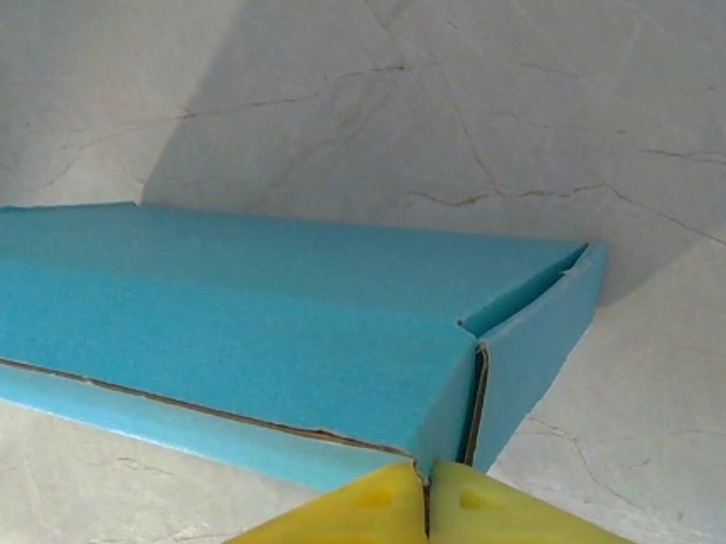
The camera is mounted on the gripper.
- axial distance tip to the box at 312,354: 2.6cm
- the box at 312,354 sideways distance from gripper: left by 1.9cm
- gripper-frame vertical shift to the box at 312,354: up by 0.7cm
